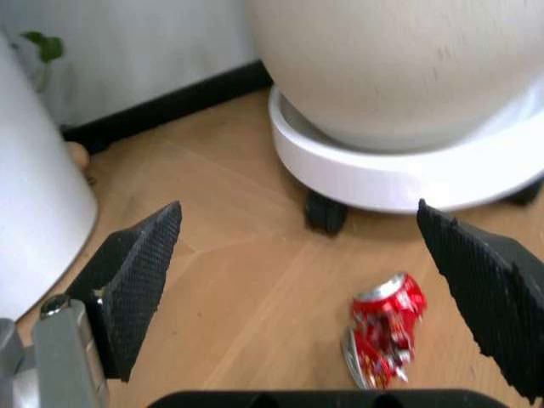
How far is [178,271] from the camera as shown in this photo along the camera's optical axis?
432 millimetres

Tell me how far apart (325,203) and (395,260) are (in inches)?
4.08

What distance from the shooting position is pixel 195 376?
32.2 cm

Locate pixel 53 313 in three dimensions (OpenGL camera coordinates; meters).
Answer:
(-0.054, -0.020, -0.067)

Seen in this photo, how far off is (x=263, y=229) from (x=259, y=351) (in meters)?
0.154

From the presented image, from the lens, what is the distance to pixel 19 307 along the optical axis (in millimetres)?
447

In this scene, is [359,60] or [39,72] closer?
[359,60]

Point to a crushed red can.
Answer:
(382, 337)

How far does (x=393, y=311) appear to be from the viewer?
0.270 m

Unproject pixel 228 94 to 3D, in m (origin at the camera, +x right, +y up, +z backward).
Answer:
(-0.119, 0.237, -0.781)

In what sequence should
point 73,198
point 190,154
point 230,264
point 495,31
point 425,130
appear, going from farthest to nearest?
point 190,154 → point 73,198 → point 230,264 → point 425,130 → point 495,31

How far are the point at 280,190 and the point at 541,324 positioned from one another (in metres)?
0.424

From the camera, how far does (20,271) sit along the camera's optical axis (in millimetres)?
441

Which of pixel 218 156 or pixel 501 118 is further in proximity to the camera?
pixel 218 156

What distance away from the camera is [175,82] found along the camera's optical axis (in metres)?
0.771

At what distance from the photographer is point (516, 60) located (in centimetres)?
23.7

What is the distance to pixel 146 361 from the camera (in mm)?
351

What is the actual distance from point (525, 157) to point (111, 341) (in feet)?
1.251
